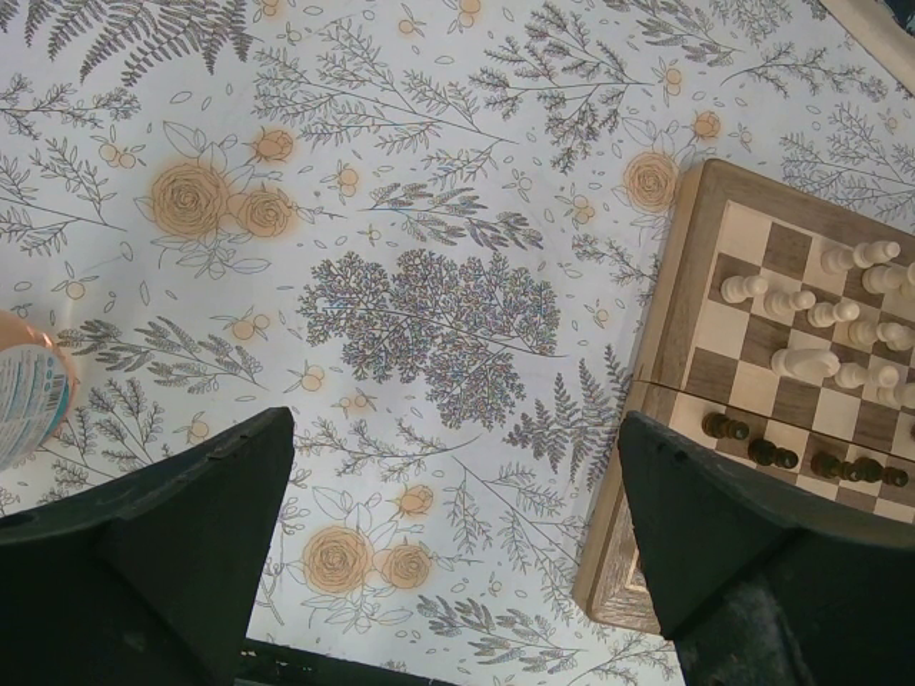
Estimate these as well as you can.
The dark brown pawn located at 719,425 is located 0.242 m from the end effector's fingertips.
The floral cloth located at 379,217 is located 0.206 m from the end effector's fingertips.
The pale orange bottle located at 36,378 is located 0.222 m from the end effector's fingertips.
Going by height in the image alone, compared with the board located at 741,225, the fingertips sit lower.
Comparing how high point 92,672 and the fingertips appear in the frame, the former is lower.
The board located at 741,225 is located 0.276 m from the end effector's fingertips.
